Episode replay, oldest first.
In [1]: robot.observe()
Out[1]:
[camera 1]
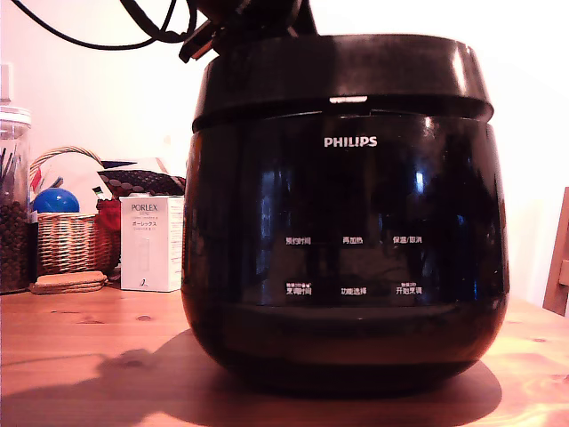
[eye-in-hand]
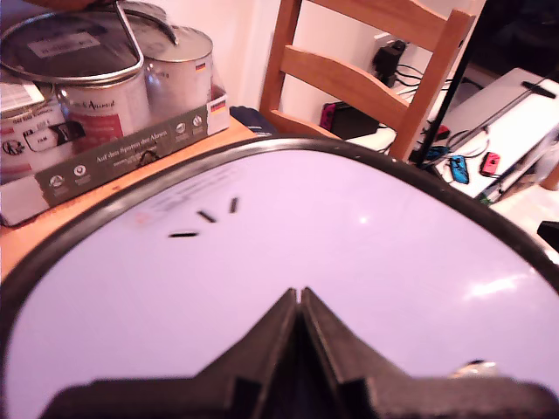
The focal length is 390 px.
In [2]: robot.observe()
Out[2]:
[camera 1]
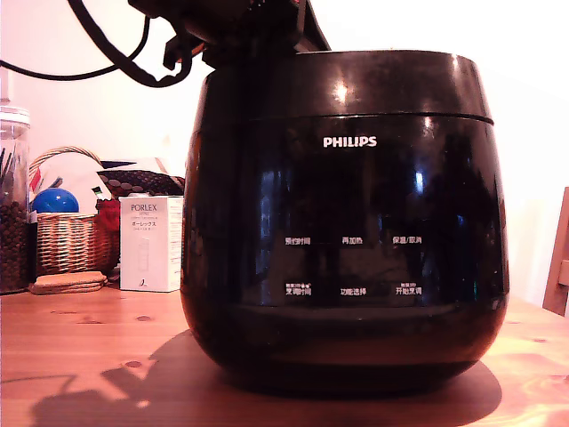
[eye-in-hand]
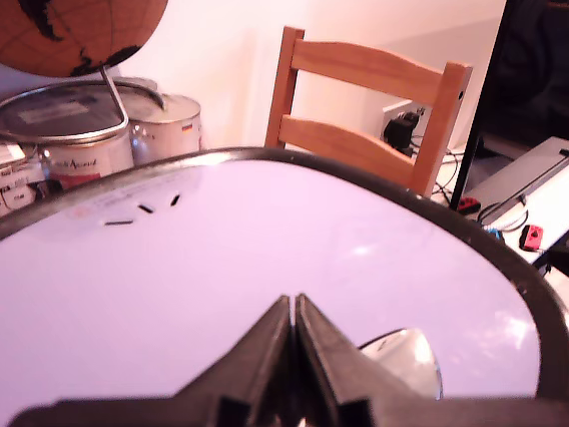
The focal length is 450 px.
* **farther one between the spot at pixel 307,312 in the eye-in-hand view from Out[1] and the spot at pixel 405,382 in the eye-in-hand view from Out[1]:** The spot at pixel 307,312 in the eye-in-hand view from Out[1].
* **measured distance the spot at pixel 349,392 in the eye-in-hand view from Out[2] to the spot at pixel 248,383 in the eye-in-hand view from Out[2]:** 1.9 cm.
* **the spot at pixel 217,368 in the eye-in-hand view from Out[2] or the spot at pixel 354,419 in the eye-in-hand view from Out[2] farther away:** The spot at pixel 217,368 in the eye-in-hand view from Out[2].
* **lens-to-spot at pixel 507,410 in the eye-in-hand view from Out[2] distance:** 5.5 cm.
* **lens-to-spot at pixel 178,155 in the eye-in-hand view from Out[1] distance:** 56.2 cm.
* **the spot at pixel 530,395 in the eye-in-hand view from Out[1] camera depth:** 5.3 cm.
